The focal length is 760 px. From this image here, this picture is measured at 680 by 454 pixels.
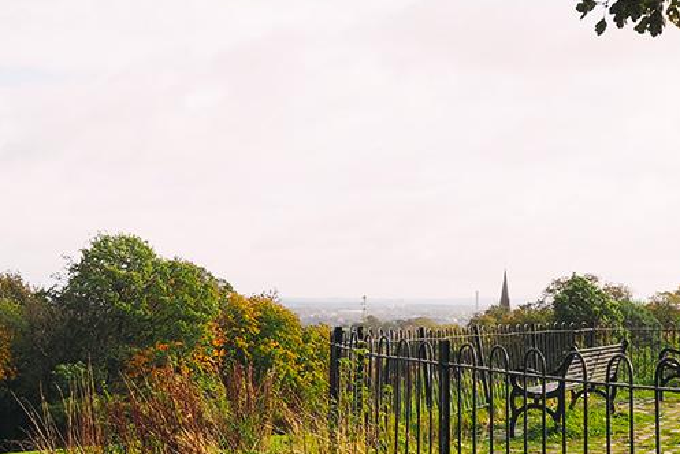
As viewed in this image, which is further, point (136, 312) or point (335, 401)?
point (136, 312)

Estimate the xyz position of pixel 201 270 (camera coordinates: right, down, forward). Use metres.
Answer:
(-4.65, 1.52, 26.15)

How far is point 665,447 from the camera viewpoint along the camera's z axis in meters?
7.67

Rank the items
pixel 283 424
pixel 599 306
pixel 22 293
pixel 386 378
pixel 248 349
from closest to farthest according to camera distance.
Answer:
pixel 386 378 < pixel 283 424 < pixel 599 306 < pixel 248 349 < pixel 22 293

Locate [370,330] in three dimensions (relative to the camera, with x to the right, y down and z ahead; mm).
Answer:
(335, 1118, 8051)

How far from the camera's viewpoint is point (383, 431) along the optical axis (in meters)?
6.50

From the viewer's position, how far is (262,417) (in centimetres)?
818

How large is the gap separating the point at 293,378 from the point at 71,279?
1461cm

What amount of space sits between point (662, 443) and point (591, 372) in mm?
1068

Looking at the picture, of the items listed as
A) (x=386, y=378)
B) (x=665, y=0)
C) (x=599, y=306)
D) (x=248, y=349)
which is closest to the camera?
(x=665, y=0)

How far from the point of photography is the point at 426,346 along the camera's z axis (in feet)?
25.6

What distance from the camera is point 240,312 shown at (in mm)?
23654

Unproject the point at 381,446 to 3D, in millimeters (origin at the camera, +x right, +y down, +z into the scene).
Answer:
(343, 1805, 6090)

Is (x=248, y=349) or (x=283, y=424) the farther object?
(x=248, y=349)

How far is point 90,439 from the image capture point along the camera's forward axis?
24.4 feet

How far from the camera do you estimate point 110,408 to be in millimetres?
8264

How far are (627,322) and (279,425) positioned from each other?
1140 cm

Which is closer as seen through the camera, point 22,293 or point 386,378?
point 386,378

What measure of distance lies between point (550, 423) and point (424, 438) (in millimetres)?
2598

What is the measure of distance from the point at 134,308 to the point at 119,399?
54.4 feet

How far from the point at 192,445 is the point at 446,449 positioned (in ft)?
9.48

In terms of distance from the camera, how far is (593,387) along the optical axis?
4202mm

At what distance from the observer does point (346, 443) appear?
5.62 m
